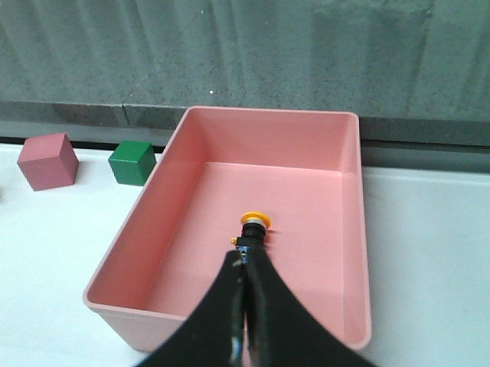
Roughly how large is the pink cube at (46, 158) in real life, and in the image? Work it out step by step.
Actual size ≈ 8.0 cm
Edges: (43, 135), (52, 187)
Size in pixels = √((52 − 43)² + (187 − 135)²) = 53 px
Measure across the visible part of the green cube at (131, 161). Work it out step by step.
Actual size ≈ 6.5 cm
Edges: (130, 184), (133, 142)
Size in pixels = √((133 − 130)² + (184 − 142)²) = 42 px
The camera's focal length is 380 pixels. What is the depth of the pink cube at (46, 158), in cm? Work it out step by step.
Depth = focal length × actual size / size in pixels = 380 × 8.0 / 53 = 57.4 cm
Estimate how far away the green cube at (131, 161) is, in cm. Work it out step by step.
Depth = focal length × actual size / size in pixels = 380 × 6.5 / 42 = 58.8 cm
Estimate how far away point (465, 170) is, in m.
0.561
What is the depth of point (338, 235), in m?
0.479
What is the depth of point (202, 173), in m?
0.580
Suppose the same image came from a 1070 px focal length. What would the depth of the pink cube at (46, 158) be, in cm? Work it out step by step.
Depth = focal length × actual size / size in pixels = 1070 × 8.0 / 53 = 161.5 cm
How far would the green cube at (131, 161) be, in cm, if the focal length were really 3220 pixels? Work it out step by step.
Depth = focal length × actual size / size in pixels = 3220 × 6.5 / 42 = 498.3 cm
